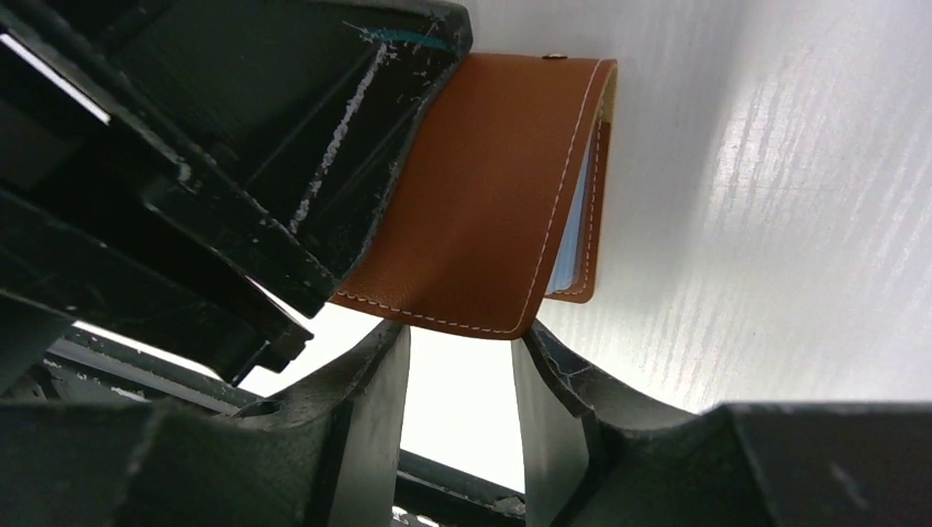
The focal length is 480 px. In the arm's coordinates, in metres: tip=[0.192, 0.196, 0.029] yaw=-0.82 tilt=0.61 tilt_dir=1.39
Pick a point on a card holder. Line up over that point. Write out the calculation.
Card holder: pixel (451, 277)
Where the gripper would land: (485, 286)
Offset right in the picture ≈ 0.010 m, after correcting for the viewing angle (in raw pixels, the point is left of the landing spot)
Offset up in the picture ≈ 0.028 m
Picture right, in the arm's axes = (cos(yaw), sin(yaw)) = (cos(-0.82), sin(-0.82)) = (0.682, -0.731)
Picture up, in the arm's axes = (-sin(yaw), cos(yaw)) = (0.731, 0.682)
Move = offset right × picture right + offset up × picture up = 0.010 × (0.682, -0.731) + 0.028 × (0.731, 0.682) = (0.027, 0.012) m
Target = tip + move = (0.192, 0.196) + (0.027, 0.012) = (0.219, 0.208) m
Length of the move = √(0.027² + 0.012²) = 0.030 m
Lined up before moving (within 0.02 m)? 0.030 ≥ 0.02, so no
